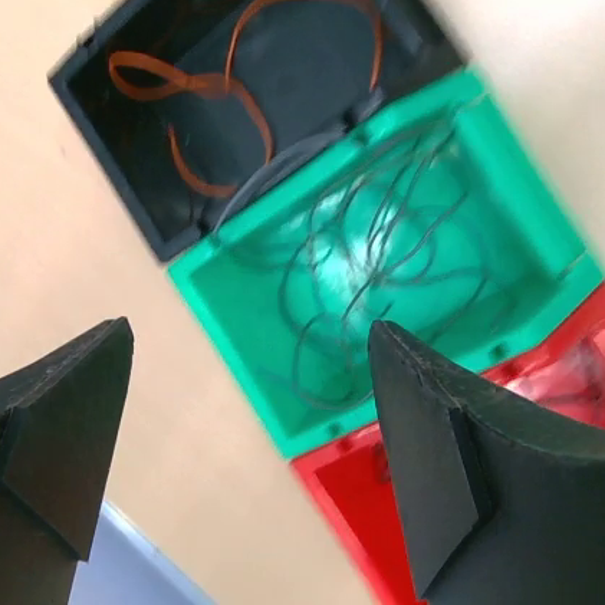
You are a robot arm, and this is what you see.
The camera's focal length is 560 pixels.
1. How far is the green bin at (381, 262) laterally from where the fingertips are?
Right: 72 millimeters
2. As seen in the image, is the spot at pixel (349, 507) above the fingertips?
No
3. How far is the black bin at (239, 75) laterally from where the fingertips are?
Left: 12 millimeters
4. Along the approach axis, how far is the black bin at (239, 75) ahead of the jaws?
224 millimeters
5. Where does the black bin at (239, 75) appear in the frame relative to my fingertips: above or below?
Above
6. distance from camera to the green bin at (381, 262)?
332 millimeters
